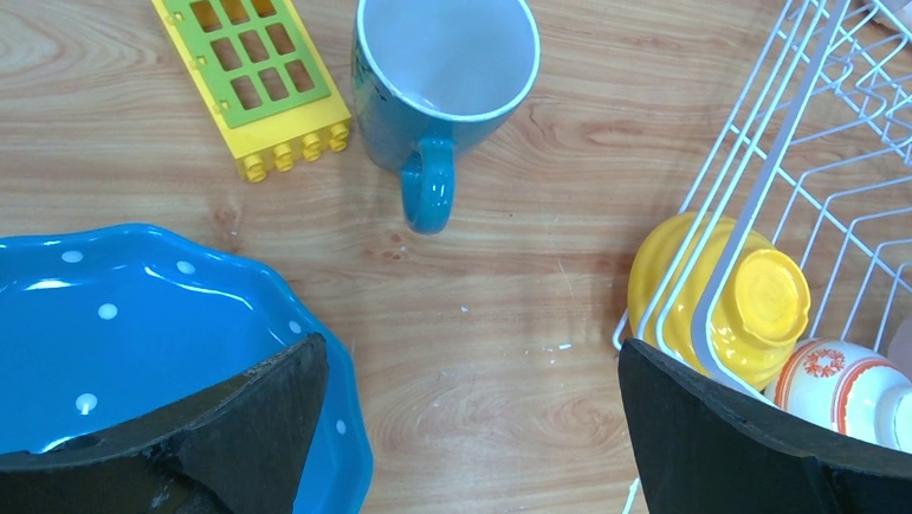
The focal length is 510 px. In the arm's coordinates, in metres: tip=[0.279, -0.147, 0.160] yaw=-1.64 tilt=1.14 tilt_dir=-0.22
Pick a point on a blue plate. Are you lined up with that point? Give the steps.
Blue plate: pixel (111, 308)
Going straight down, the gripper lands at: (390, 376)
Error right in the picture: about -0.126 m
Error up in the picture: about 0.021 m
Picture right, in the arm's axes = (cos(yaw), sin(yaw)) = (cos(-1.64), sin(-1.64)) = (-0.069, -0.998)
Picture up, in the arm's axes = (-sin(yaw), cos(yaw)) = (0.998, -0.069)
Move = error right * picture right + error up * picture up = -0.126 * (-0.069, -0.998) + 0.021 * (0.998, -0.069) = (0.030, 0.124) m
New position = tip + move = (0.279, -0.147) + (0.030, 0.124) = (0.309, -0.023) m
Length of the move = sqrt(0.030^2 + 0.124^2) = 0.128 m
Lined up (within 0.02 m)? 0.128 >= 0.02, so no
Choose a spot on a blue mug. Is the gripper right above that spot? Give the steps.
Blue mug: pixel (445, 52)
Going straight down, the gripper lands at: (390, 376)
Error right in the picture: about 0.012 m
Error up in the picture: about 0.171 m
Picture right, in the arm's axes = (cos(yaw), sin(yaw)) = (cos(-1.64), sin(-1.64)) = (-0.069, -0.998)
Picture up, in the arm's axes = (-sin(yaw), cos(yaw)) = (0.998, -0.069)
Move = error right * picture right + error up * picture up = 0.012 * (-0.069, -0.998) + 0.171 * (0.998, -0.069) = (0.170, -0.024) m
New position = tip + move = (0.279, -0.147) + (0.170, -0.024) = (0.449, -0.171) m
Length of the move = sqrt(0.170^2 + (-0.024)^2) = 0.172 m
Lined up (within 0.02 m)? 0.172 >= 0.02, so no
